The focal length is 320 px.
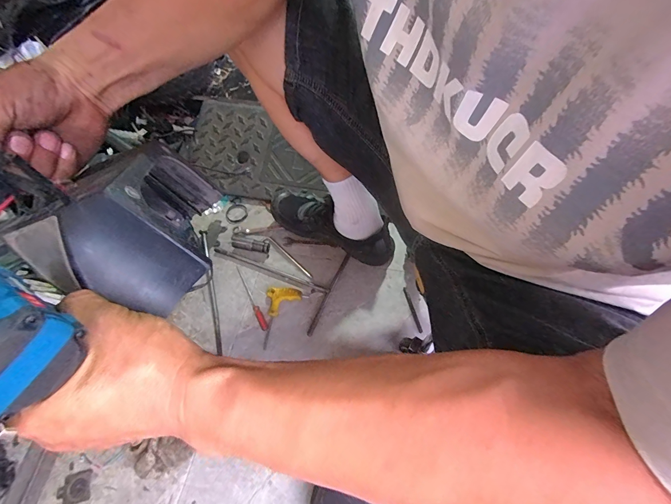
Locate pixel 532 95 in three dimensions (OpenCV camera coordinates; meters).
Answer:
(0.109, -0.087, 0.180)

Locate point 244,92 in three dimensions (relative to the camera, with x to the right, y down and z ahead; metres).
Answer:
(-0.248, -0.436, 0.885)

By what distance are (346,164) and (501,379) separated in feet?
1.170

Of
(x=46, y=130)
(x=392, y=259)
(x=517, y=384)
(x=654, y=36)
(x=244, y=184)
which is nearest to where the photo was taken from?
(x=654, y=36)

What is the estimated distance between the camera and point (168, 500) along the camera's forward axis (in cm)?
50.0

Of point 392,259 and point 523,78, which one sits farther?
point 392,259

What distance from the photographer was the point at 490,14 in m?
0.162

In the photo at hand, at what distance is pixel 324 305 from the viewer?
0.657 metres

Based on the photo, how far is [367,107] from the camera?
1.285 feet

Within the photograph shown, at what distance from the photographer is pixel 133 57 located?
310mm

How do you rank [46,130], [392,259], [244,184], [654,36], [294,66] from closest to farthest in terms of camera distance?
[654,36], [46,130], [294,66], [392,259], [244,184]

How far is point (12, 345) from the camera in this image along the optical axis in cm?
15.0

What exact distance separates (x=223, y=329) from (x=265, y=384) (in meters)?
0.487

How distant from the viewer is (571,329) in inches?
9.84

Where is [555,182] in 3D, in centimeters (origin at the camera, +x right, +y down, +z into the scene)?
(11.8, -3.7, 17.4)

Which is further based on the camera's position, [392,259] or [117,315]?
[392,259]

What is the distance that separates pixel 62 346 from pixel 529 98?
28.8cm

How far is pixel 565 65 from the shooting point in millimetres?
159

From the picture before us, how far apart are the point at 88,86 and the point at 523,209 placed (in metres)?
0.384

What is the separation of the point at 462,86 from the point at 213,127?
785 mm

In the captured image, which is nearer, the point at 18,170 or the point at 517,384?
the point at 517,384

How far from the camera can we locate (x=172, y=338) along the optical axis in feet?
0.703

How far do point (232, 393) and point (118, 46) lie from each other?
1.082ft
